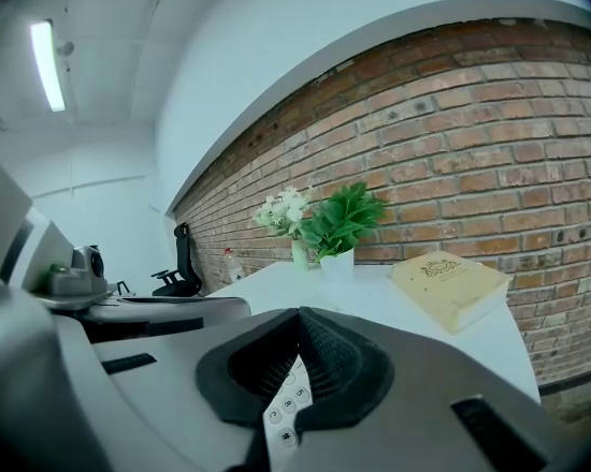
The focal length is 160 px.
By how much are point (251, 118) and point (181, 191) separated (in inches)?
45.60

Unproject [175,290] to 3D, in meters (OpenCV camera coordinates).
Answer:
(-1.370, 0.630, 1.585)

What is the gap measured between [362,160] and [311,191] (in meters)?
0.195

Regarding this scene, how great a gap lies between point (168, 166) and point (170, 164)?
0.128 metres

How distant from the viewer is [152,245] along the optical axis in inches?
76.48

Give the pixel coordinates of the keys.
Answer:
(280,412)

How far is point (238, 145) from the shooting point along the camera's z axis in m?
0.829

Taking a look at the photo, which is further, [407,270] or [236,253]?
[236,253]

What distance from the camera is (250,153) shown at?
2.551 feet

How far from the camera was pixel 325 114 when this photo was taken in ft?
1.592

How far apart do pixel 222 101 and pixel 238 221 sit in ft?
2.239

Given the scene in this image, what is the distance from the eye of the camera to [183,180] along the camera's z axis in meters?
1.144

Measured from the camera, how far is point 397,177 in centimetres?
40.6

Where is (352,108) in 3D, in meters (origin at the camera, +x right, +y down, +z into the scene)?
(0.184, -0.412, 0.421)

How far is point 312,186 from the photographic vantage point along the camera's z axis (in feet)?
1.966

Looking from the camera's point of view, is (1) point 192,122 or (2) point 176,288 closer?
(1) point 192,122

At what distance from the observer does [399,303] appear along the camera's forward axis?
0.292 meters

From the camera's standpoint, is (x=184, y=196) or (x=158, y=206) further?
(x=158, y=206)
